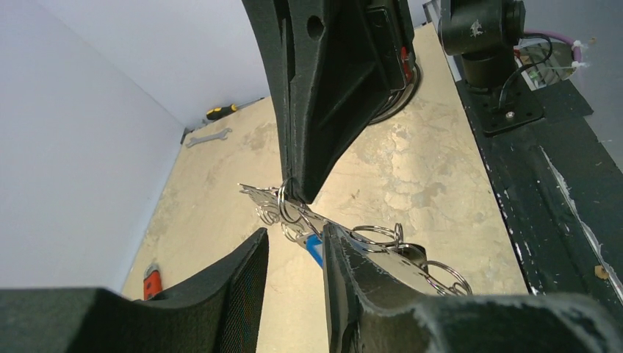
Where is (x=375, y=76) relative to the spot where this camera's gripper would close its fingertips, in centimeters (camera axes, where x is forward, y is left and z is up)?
(2.0, -4.0, 7.9)

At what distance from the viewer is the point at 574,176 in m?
0.33

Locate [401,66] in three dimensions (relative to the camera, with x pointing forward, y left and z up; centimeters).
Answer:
(16.5, -4.5, 5.9)

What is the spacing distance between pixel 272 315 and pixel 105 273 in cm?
45.0

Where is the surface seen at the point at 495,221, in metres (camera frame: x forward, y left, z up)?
(0.353, -0.202, -0.048)

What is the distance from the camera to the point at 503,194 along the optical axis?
36.4cm

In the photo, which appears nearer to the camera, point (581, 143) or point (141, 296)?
point (581, 143)

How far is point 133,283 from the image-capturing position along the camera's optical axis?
0.64 metres

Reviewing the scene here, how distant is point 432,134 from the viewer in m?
0.47

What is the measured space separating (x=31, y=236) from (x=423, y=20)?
0.88m

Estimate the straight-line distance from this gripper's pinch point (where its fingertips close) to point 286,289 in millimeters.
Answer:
325

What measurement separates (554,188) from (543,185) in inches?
0.42

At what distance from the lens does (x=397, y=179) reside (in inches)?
17.84

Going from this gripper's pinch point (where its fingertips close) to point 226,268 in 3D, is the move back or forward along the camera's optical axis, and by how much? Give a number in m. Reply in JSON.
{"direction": "back", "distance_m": 0.051}

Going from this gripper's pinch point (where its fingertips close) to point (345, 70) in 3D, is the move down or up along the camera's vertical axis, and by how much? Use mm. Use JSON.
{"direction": "up", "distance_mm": 80}

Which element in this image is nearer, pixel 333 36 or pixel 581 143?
pixel 333 36

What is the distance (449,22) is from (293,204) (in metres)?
0.34

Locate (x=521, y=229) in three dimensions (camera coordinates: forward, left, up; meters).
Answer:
(0.334, -0.220, -0.054)

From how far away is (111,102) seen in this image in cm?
77.8

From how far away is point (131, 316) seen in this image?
39 mm

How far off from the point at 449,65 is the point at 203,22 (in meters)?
0.54

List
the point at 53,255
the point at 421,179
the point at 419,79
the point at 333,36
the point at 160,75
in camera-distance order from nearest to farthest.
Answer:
the point at 333,36 < the point at 421,179 < the point at 419,79 < the point at 53,255 < the point at 160,75

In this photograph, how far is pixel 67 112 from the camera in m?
0.68

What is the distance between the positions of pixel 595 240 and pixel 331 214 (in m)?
0.30

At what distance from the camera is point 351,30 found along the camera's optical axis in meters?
0.15

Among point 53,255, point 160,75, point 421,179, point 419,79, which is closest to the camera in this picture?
point 421,179

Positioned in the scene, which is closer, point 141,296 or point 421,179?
point 421,179
